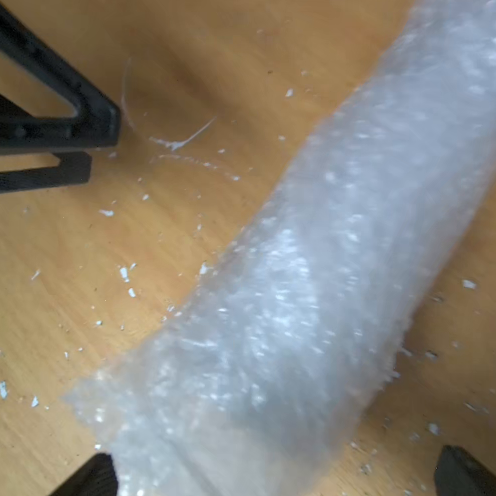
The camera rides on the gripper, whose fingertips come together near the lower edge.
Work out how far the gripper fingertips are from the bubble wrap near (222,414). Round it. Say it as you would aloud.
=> Four centimetres.
